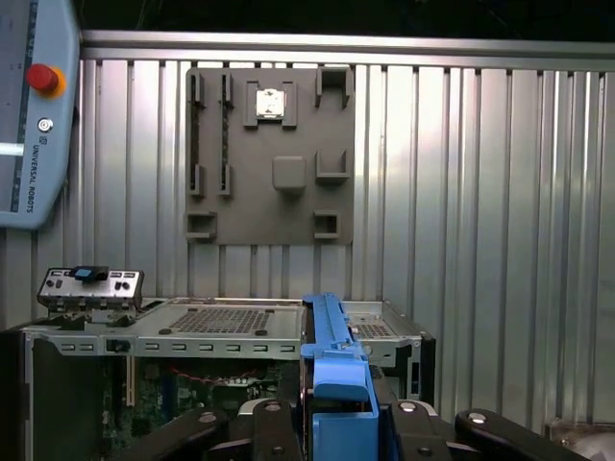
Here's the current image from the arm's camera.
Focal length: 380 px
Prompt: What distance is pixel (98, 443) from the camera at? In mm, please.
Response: 455 millimetres

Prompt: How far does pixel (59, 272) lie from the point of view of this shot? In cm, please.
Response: 35.3 centimetres

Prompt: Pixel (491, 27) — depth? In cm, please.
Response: 129.5 centimetres

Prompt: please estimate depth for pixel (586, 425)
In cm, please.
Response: 48.3 centimetres

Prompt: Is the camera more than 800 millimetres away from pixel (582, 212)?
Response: no

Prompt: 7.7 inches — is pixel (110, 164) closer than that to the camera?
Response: no

